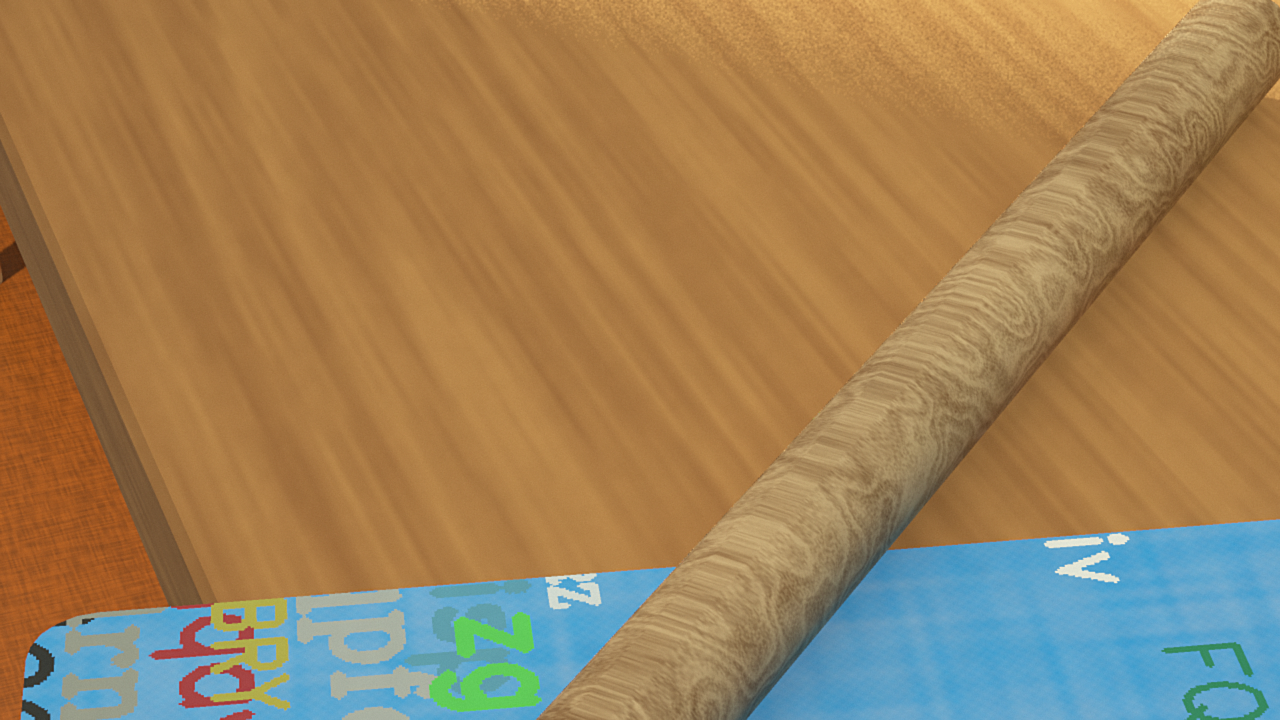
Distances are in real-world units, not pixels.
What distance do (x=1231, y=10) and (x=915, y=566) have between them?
0.186 meters

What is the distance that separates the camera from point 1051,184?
23.47 inches

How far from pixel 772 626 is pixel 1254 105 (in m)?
0.224

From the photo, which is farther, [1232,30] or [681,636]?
[1232,30]

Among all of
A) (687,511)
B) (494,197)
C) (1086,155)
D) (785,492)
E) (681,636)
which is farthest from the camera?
(494,197)

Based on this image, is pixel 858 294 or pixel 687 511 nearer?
pixel 687 511

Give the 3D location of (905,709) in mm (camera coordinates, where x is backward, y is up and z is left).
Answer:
(-501, -58, -44)

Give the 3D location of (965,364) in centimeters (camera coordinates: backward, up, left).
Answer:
(-54.6, -0.1, -5.8)

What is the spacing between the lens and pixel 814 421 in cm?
53.1

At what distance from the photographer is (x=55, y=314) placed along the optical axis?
64.5 centimetres

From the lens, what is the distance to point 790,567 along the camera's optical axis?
0.495m

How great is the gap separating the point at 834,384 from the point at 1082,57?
151 mm

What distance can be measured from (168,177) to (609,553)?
0.551 ft

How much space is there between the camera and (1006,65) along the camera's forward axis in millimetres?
695

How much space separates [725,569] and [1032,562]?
0.070 meters

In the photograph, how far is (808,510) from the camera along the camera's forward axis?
506 mm

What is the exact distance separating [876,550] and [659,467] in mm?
59

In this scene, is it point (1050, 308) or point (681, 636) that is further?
point (1050, 308)

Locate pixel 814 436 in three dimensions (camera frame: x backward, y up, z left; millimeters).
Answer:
(-524, -13, -30)

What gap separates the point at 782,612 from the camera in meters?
0.490

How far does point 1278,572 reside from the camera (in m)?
0.531

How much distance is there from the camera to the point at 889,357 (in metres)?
0.545

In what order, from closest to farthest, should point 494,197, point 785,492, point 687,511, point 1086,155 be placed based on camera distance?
point 785,492 → point 687,511 → point 1086,155 → point 494,197
